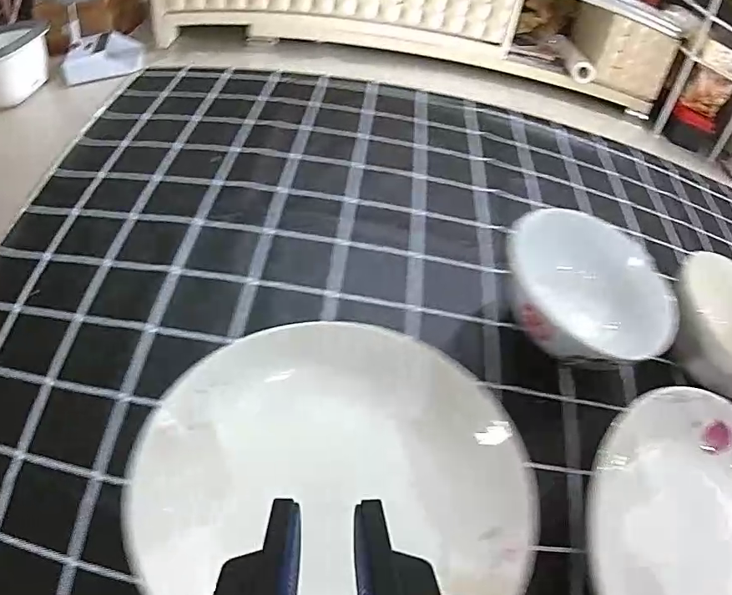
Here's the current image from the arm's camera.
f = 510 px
Q: Compared to the black checked tablecloth at pixel (234, 254), how much farther from the lens is the white tub at pixel (0, 62)? Answer in a sentence.
A: Along the optical axis, the white tub at pixel (0, 62) is offset behind the black checked tablecloth at pixel (234, 254) by 29.7 inches.
Q: Tell me the distance between the camera and the plain white plate at pixel (334, 454). Answer in a sentence.
A: The estimated depth of the plain white plate at pixel (334, 454) from the camera is 9.3 inches.
Q: What is the Euclidean distance between the black checked tablecloth at pixel (234, 254) and the plain white plate at pixel (334, 454)? Answer in a sentence.
A: In the real scene, the black checked tablecloth at pixel (234, 254) and the plain white plate at pixel (334, 454) are separated by 6.2 inches, point to point.
Q: How far into the scene is the spot at (131, 27), counting from the camera? Tell me briefly.
A: The camera depth at the spot at (131, 27) is 62.6 inches.
Q: Estimate the real-world distance between the spot at (110, 284) and the white tub at pixel (0, 62). Answer in a sentence.
A: distance from the spot at (110, 284) to the white tub at pixel (0, 62) is roughly 53.5 inches
Q: If you measured from the camera, would the spot at (174, 590) or the spot at (731, 357) be closer? Answer in a sentence.
A: Of the spot at (174, 590) and the spot at (731, 357), the camera is closer to the spot at (174, 590).
Q: which of the spot at (415, 516) and the spot at (142, 238) does the camera see from farther away
Answer in a sentence.
A: Of the spot at (415, 516) and the spot at (142, 238), the one sitting further away is the spot at (142, 238).
Q: the depth at the spot at (93, 256)? Answer in a sentence.
A: Along the camera's viewing axis, the spot at (93, 256) is 12.3 inches out.
